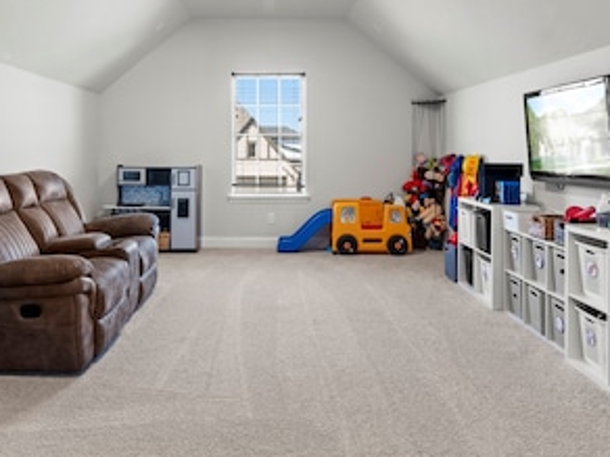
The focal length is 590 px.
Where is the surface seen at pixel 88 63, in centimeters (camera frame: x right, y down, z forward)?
(-225, -172, 584)

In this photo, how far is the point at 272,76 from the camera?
735cm

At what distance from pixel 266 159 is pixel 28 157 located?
3.15 m

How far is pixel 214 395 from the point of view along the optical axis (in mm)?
3011

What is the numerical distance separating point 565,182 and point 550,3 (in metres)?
1.29

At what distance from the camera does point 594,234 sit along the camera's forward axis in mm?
3239

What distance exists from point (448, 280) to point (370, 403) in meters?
2.97

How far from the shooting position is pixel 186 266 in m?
6.23

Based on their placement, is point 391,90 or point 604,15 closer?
point 604,15

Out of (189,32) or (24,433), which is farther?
(189,32)

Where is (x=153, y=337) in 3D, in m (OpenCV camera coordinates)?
(-1.00, 0.69, 3.89)

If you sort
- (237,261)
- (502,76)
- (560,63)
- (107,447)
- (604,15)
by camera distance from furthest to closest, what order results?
(237,261), (502,76), (560,63), (604,15), (107,447)

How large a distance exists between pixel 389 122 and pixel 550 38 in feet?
11.1

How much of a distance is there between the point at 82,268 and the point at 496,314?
305 cm

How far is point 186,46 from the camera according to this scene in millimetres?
7150

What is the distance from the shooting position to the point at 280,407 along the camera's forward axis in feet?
9.48

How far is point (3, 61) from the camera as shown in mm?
4494

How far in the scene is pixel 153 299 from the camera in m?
4.83

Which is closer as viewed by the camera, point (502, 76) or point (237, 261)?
point (502, 76)

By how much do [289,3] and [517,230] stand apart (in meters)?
3.64

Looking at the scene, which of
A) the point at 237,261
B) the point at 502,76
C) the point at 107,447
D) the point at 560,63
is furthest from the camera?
the point at 237,261

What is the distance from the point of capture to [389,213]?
695 cm

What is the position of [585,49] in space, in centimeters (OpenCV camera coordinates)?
(187, -122, 394)
